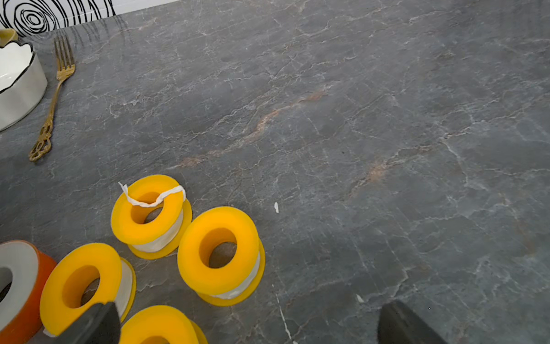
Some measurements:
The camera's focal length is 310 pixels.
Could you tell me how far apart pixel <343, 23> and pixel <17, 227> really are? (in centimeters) Around 40.7cm
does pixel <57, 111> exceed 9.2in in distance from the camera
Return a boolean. True
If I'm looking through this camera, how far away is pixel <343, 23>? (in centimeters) Around 37.6cm
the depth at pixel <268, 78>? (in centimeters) Around 33.9cm
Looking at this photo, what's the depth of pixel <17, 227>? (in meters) Around 0.271m
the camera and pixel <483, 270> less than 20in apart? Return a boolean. True
